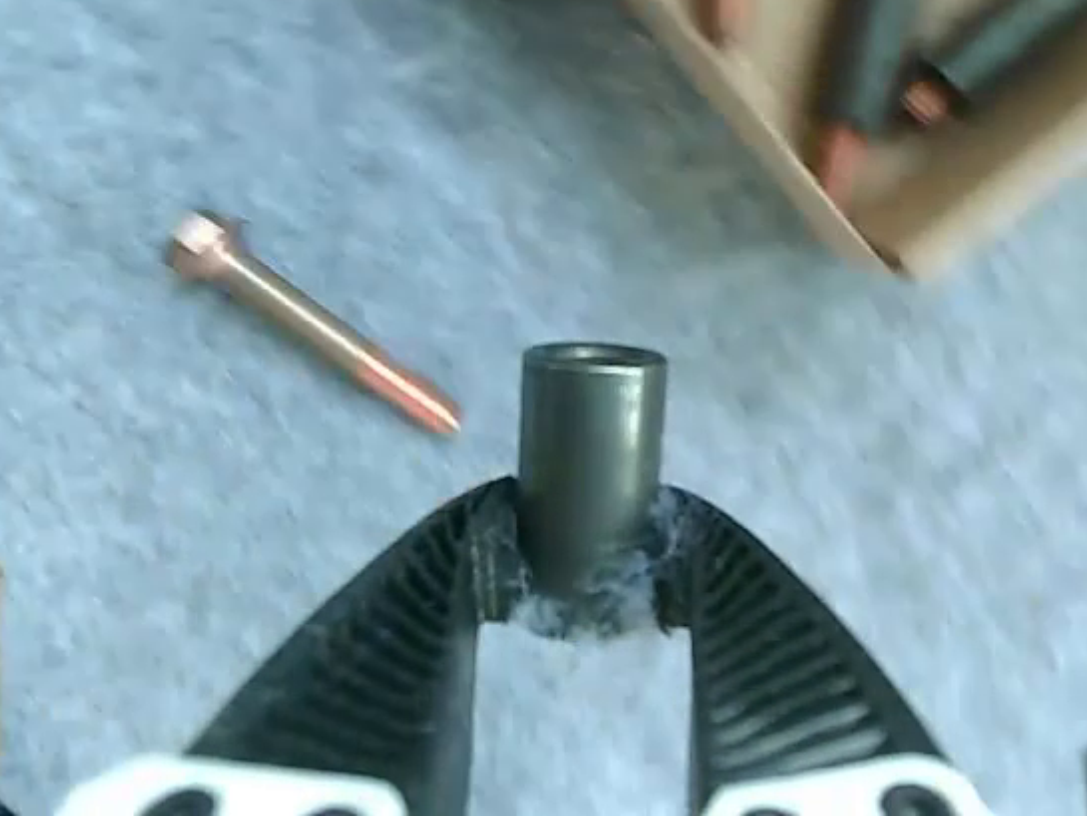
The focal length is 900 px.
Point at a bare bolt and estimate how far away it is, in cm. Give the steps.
Location: (316, 324)
Endpoints: (174, 229), (458, 406)
Size in pixels = sqrt((458 - 174)^2 + (406 - 229)^2) = 335 px
True size: about 7.4 cm
Distance = focal length * true size / size in pixels = 900 * 7.4 / 335 = 19.9 cm
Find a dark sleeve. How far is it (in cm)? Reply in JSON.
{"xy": [595, 437], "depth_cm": 9.9}
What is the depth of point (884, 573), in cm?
22.7
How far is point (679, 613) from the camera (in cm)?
10.6
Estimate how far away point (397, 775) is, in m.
0.076
